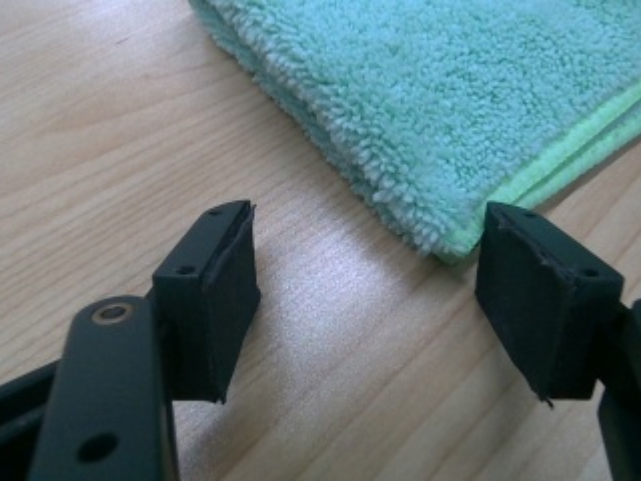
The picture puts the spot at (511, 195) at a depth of 9.6 cm.
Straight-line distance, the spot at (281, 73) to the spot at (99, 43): 7.2 cm.
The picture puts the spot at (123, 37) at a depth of 14.6 cm.
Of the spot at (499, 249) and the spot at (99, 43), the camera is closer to the spot at (499, 249).
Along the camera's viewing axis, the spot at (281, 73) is 11.4 cm out.
